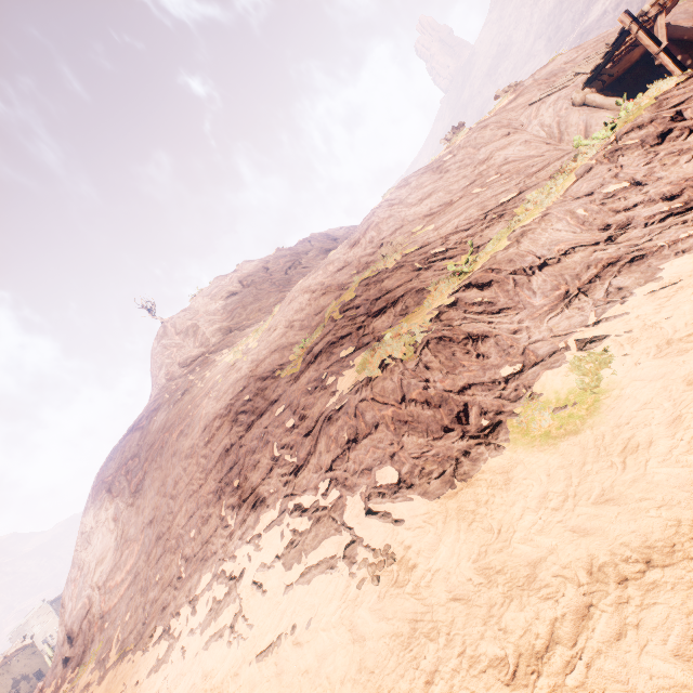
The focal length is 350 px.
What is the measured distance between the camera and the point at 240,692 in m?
4.73

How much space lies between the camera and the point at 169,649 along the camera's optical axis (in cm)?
830

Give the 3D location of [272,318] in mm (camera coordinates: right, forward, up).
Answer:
(-3910, 18266, 1456)

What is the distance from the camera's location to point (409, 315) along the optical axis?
8.91 meters

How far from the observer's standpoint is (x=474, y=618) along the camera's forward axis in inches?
120

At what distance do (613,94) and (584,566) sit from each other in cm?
1688

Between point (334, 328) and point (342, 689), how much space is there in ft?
28.6

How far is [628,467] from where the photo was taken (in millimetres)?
3182

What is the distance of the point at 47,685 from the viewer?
18000 mm

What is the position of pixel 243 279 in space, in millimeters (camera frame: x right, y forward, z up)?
(-11229, 37625, 7231)

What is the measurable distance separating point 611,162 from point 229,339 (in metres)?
26.1

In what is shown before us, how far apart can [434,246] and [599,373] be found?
291 inches

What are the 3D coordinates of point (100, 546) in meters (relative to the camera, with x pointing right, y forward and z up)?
(-14.87, 20.92, -12.06)

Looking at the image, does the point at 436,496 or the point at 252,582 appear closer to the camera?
the point at 436,496

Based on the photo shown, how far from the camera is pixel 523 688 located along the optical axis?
2291 mm

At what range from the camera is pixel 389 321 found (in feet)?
31.0

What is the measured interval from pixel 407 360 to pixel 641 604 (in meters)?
4.76

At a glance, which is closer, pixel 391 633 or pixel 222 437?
pixel 391 633

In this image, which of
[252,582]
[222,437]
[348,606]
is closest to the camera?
[348,606]

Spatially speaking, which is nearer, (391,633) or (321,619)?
(391,633)

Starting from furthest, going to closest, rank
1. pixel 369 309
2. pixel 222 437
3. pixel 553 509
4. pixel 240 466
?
pixel 222 437 → pixel 240 466 → pixel 369 309 → pixel 553 509

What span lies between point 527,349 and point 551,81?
16.8 metres

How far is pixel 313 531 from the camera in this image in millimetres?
6156
